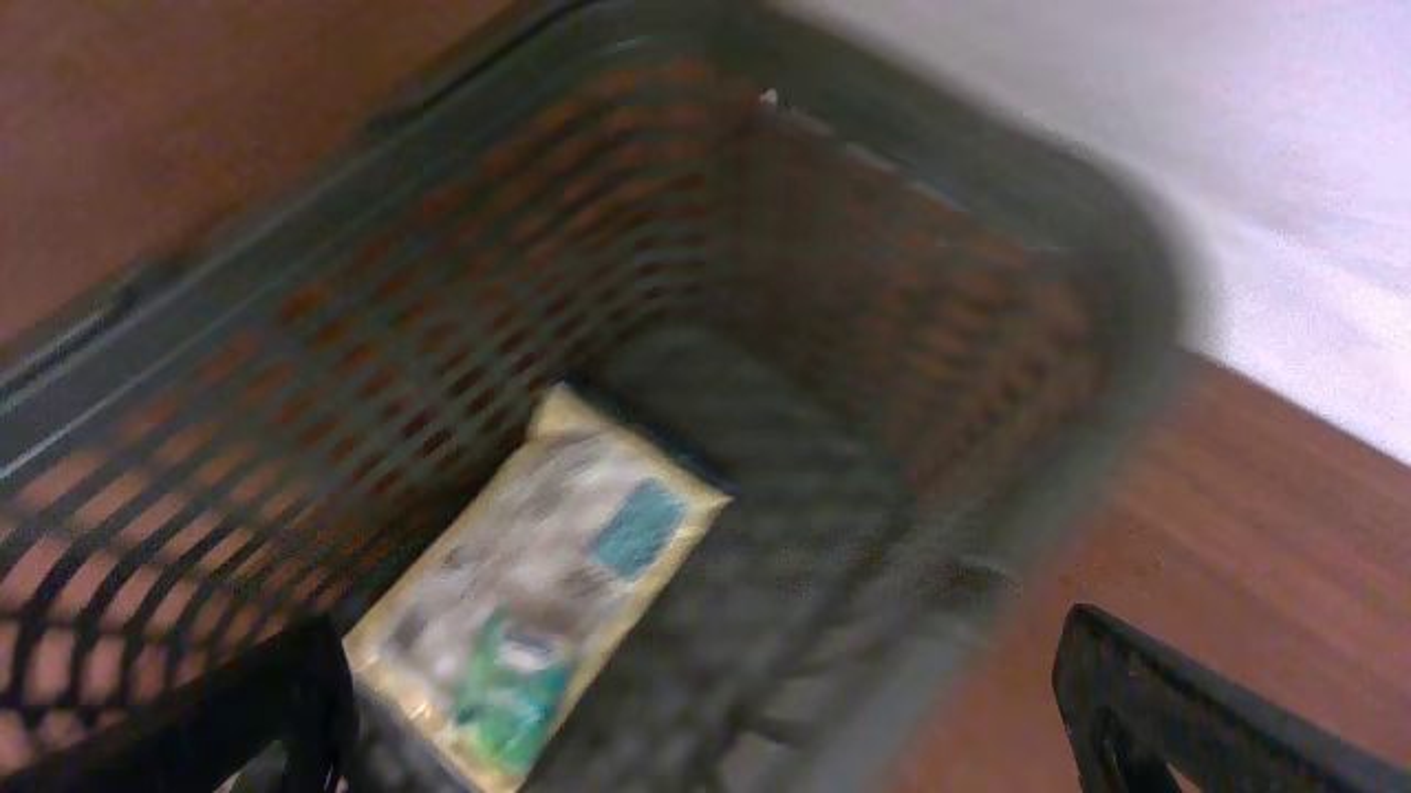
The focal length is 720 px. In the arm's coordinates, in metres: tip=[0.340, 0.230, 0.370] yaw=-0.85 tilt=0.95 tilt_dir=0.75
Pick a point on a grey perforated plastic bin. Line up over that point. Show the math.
Grey perforated plastic bin: at (673, 205)
Going straight down, the gripper lands at: (734, 753)
Offset right in the picture ≈ -0.030 m
Offset up in the picture ≈ 0.278 m
Picture right, in the arm's axes = (cos(yaw), sin(yaw)) = (cos(-0.85), sin(-0.85)) = (0.660, -0.751)
Picture up, in the arm's axes = (-sin(yaw), cos(yaw)) = (0.751, 0.660)
Move = offset right · picture right + offset up · picture up = -0.030 · (0.660, -0.751) + 0.278 · (0.751, 0.660) = (0.189, 0.206) m
Goal = tip + move = (0.340, 0.230) + (0.189, 0.206) = (0.529, 0.436) m
Distance to move = √(0.189² + 0.206²) = 0.280 m
Lined up to begin with (within 0.02 m)? 0.280 ≥ 0.02, so no
